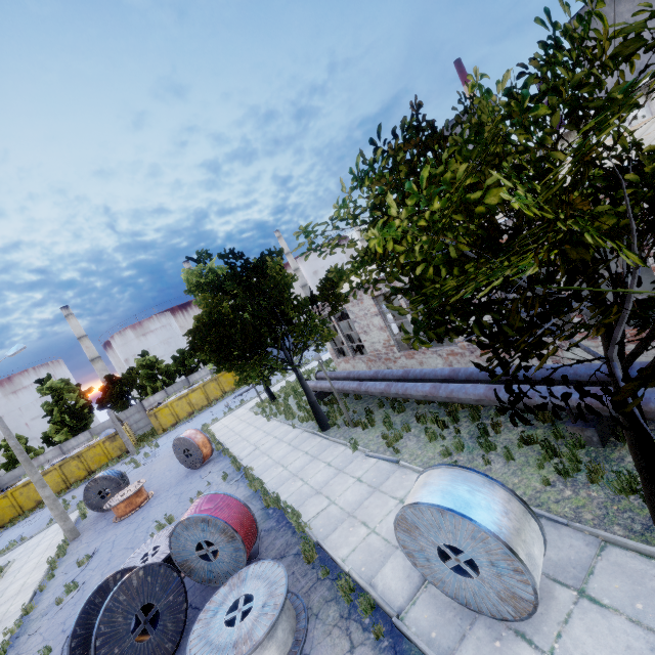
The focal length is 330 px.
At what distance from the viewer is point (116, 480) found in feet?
61.4

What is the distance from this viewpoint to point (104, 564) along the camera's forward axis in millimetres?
12766

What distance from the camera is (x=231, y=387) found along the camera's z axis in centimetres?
3812

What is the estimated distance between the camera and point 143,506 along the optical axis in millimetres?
16766

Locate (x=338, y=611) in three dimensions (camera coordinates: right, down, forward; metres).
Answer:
(0.21, 5.45, 6.29)

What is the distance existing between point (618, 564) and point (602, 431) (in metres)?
2.85

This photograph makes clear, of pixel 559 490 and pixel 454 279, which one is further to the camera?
pixel 559 490

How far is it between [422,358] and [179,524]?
1127cm

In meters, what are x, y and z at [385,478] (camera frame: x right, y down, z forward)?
(1.66, 4.34, 9.42)

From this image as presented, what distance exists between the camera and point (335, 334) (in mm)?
13891

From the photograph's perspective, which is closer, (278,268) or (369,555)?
(369,555)

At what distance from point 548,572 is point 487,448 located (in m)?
3.31

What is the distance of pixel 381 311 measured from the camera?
16.2 meters

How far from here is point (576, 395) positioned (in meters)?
6.87

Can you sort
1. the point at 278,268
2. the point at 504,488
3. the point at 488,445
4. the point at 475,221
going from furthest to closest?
the point at 278,268 > the point at 488,445 > the point at 504,488 > the point at 475,221

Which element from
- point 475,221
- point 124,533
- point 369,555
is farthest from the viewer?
point 124,533

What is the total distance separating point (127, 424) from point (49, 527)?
51.3ft

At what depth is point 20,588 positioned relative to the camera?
47.2ft

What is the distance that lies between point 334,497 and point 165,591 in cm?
460

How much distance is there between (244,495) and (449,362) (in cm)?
986

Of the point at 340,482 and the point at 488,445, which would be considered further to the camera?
the point at 340,482

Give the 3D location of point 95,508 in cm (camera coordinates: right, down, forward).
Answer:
(-1304, 1016, 1842)

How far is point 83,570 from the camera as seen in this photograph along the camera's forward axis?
13.2m
